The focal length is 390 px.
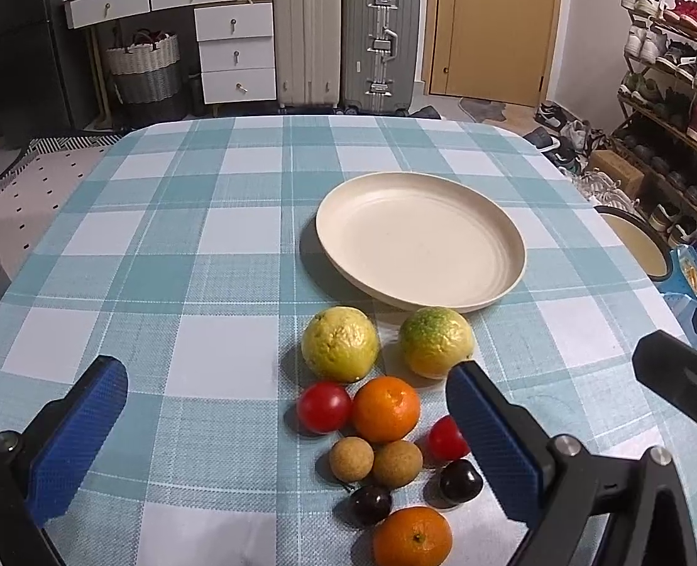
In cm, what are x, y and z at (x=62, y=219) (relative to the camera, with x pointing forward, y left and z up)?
(35.1, 32.5, 6.8)

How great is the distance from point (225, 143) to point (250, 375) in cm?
37.3

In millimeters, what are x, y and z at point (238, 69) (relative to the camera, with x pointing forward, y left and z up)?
(1488, 468, 955)

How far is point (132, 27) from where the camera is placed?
59.49 inches

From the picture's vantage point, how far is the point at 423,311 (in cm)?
25.0

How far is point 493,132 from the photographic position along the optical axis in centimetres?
60.8

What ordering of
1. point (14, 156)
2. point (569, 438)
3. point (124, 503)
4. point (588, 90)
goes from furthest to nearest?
1. point (588, 90)
2. point (14, 156)
3. point (124, 503)
4. point (569, 438)

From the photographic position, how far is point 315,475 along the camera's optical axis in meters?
0.207

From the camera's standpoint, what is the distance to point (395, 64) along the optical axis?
1535 mm

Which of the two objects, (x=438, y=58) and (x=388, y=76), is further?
(x=438, y=58)

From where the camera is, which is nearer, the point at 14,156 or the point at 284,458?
the point at 284,458

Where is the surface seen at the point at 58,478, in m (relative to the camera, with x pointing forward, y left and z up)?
(0.059, 0.060, -0.046)

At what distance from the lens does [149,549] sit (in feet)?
0.514

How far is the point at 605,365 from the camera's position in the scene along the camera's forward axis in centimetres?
27.5

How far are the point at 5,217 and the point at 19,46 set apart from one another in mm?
941

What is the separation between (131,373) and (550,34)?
2771mm

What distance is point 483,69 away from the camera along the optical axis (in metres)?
2.061

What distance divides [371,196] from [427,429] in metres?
0.250

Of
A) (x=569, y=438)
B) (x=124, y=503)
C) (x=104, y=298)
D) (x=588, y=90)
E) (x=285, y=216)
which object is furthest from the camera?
(x=588, y=90)

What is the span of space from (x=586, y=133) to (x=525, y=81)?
28.02 inches

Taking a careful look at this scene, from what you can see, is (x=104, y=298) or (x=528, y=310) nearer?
(x=104, y=298)

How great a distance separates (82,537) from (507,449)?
227 mm

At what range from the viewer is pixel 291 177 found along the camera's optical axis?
44.0 cm
